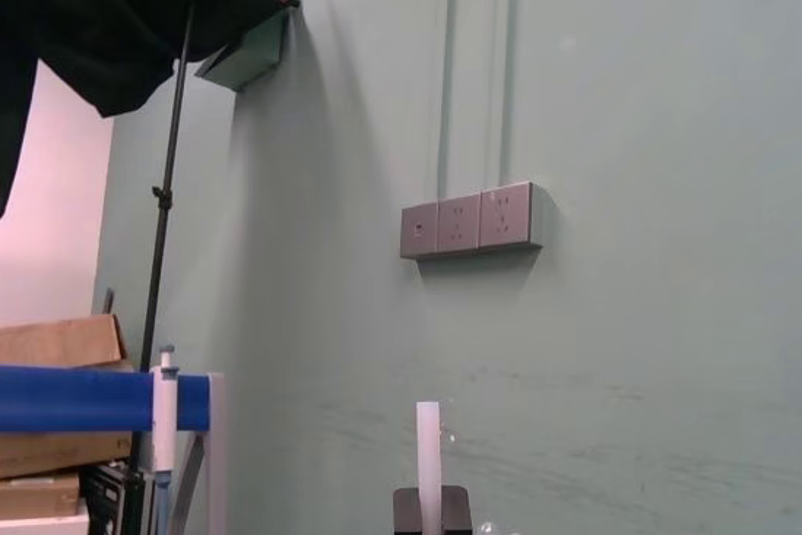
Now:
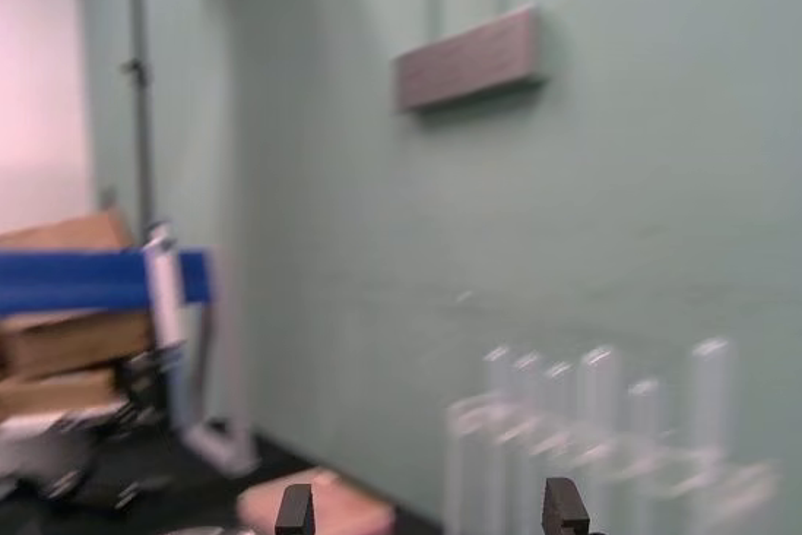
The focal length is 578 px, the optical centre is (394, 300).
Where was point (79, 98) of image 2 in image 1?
[98, 206]
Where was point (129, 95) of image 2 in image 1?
[146, 209]
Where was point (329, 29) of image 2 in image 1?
[344, 177]
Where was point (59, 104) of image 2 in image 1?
[78, 210]
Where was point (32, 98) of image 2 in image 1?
[54, 202]
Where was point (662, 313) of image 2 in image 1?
[646, 479]
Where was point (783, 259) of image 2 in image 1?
[760, 438]
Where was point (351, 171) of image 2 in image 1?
[352, 307]
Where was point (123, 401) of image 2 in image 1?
[86, 513]
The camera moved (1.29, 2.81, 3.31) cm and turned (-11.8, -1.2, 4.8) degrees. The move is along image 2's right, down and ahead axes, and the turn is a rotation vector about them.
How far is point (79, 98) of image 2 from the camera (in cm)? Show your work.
Same point in image 1: (98, 206)
Lens distortion: small
Corrected for the turn = (98, 206) rotated by (11.8, 1.2, -4.8) degrees = (86, 106)
Disparity in y = 106 - 98 = 8 px, too small to triangulate
Depth: about 235.7 cm
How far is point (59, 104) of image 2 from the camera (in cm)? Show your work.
Same point in image 1: (78, 210)
Lens distortion: small
Corrected for the turn = (78, 210) rotated by (11.8, 1.2, -4.8) degrees = (66, 112)
Disparity in y = 112 - 104 = 8 px, too small to triangulate
Depth: about 230.9 cm
